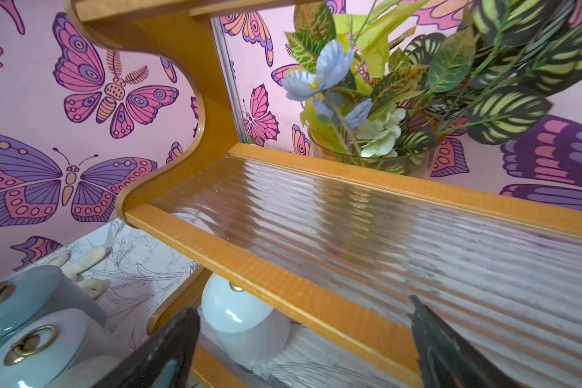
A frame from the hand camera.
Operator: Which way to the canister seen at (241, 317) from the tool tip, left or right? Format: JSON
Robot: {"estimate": "left"}
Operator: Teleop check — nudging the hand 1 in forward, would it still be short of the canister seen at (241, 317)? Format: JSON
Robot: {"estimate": true}
